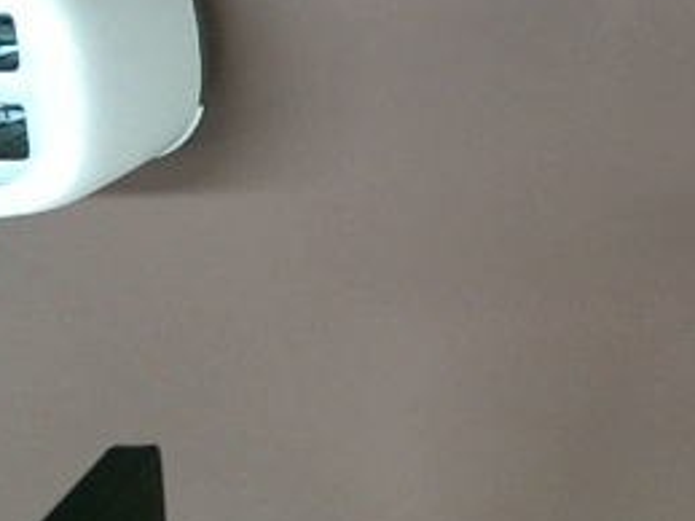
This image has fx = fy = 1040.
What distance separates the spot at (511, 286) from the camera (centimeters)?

Approximately 65.1 cm

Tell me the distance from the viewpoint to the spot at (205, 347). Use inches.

Approximately 27.7 in

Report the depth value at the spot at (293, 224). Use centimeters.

Approximately 66.5 cm

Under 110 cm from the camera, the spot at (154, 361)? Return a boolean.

True

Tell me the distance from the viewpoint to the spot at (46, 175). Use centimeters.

Approximately 51.6 cm

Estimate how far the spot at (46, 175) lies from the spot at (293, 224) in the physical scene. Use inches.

Approximately 7.3 in

